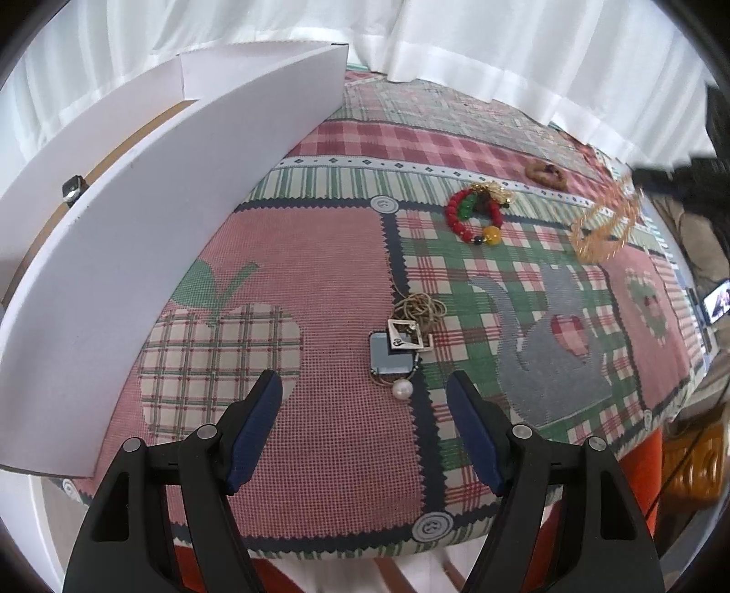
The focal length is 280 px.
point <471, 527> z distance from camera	114 mm
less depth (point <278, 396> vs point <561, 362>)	point <278, 396>
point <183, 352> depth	143 mm
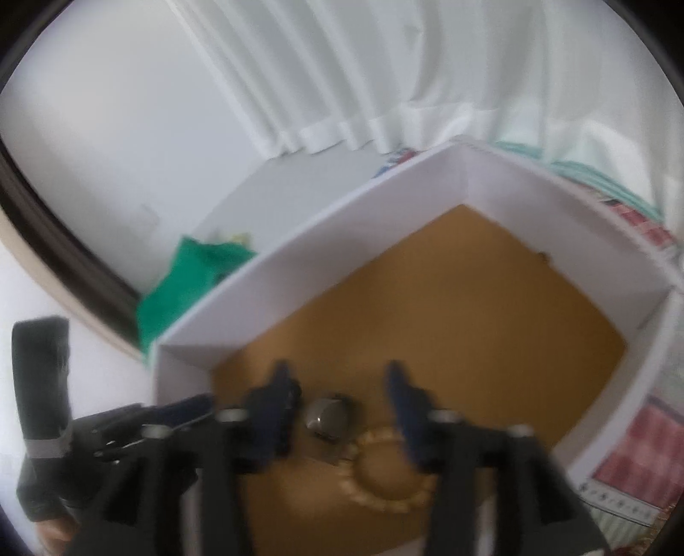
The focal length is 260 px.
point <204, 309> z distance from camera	272 mm
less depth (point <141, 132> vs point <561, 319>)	point <561, 319>
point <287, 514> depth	187 mm
